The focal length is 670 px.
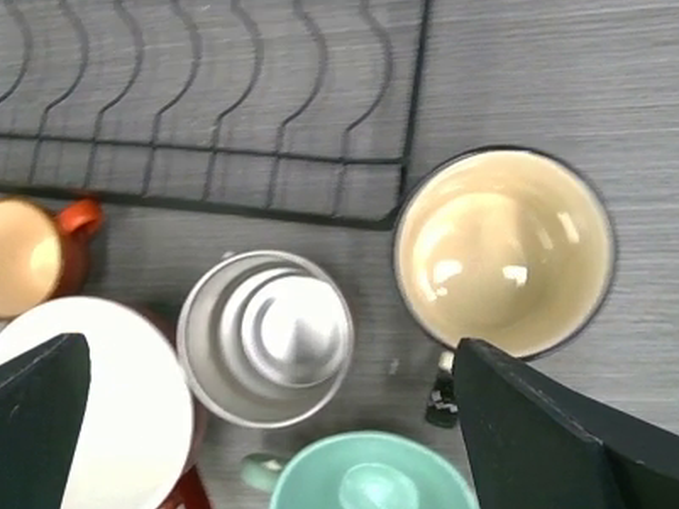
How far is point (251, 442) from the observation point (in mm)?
364

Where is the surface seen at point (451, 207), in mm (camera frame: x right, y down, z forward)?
(48, -20, 294)

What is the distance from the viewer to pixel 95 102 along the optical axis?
1.244 feet

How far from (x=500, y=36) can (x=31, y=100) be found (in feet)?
0.891

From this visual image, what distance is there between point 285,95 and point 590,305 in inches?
7.66

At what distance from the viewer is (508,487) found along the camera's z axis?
0.116 m

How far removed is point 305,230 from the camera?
369 millimetres

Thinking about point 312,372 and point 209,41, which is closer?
point 312,372

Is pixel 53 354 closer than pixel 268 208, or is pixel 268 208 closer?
pixel 53 354

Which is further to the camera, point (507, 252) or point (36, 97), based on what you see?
point (36, 97)

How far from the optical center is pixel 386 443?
0.308 meters

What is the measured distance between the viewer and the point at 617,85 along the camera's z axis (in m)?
0.356

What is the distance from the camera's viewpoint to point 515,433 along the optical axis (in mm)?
113

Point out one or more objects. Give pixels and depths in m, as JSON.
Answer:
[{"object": "steel cup", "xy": [264, 323], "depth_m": 0.341}]

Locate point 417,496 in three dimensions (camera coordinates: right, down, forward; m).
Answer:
(0.040, 0.126, 0.346)

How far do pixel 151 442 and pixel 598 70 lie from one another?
0.291 meters

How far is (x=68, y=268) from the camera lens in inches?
13.23

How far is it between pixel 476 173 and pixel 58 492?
0.212m
